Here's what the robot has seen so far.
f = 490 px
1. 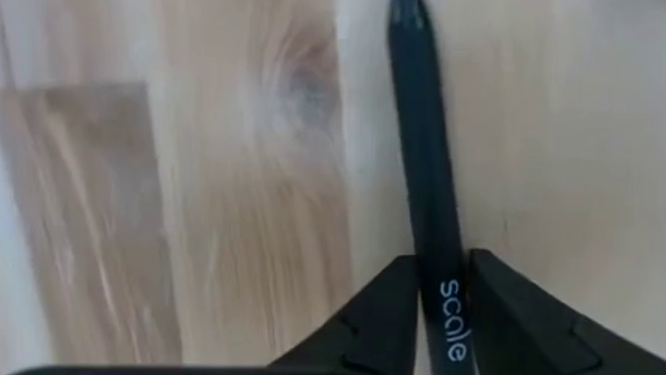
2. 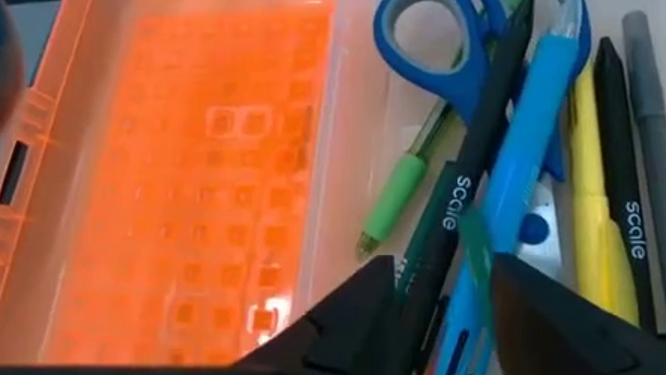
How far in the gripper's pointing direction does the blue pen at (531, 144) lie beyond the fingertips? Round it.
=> 5 cm
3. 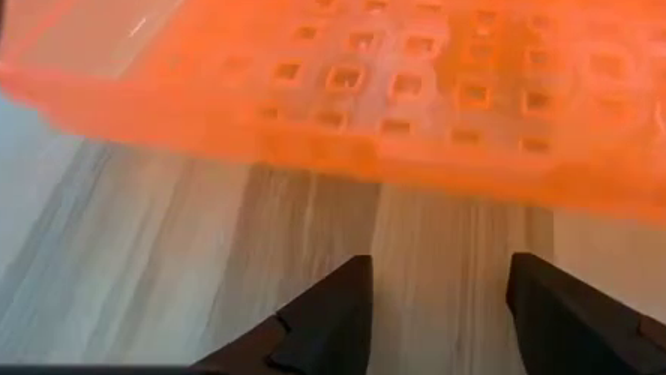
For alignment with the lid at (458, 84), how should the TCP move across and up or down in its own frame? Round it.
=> right by 1 cm, up by 4 cm
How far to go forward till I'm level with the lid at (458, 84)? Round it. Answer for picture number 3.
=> 5 cm
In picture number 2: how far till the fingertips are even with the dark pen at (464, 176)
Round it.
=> 6 cm
